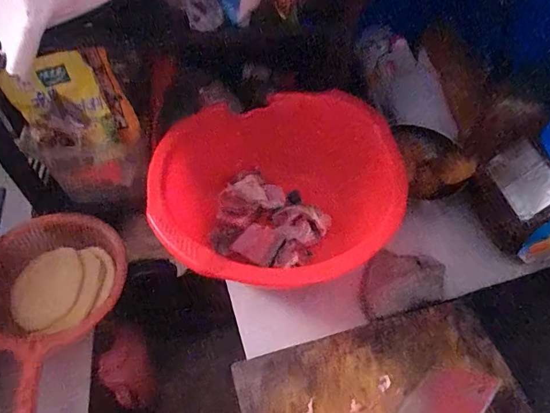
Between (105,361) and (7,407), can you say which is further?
(105,361)

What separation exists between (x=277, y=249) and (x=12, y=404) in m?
0.40

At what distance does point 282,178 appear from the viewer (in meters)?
0.62

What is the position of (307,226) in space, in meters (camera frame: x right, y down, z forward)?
(0.043, 0.027, 0.567)

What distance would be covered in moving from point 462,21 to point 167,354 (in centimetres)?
85.4

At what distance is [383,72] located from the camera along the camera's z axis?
2.224 ft

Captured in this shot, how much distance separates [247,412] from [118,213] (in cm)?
58.3

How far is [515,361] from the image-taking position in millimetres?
481

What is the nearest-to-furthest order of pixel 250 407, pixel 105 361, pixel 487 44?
1. pixel 250 407
2. pixel 487 44
3. pixel 105 361

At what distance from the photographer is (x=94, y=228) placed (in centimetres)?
70.3

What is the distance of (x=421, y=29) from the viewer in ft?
2.08

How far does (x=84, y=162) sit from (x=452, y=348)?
1.979ft

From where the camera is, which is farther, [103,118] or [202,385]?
[202,385]

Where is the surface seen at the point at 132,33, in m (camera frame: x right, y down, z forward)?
(-0.181, -0.219, 0.541)

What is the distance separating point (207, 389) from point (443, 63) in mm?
829

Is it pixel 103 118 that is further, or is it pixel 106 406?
pixel 106 406

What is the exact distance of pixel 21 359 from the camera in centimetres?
57.4

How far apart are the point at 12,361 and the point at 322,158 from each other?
0.51 m

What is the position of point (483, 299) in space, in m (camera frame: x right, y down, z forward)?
(0.252, 0.112, 0.523)

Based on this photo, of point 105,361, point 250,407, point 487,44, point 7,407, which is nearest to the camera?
point 250,407

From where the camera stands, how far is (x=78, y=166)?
71.3 cm

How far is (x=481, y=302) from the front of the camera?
52.0cm

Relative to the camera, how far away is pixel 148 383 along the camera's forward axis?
0.95 metres
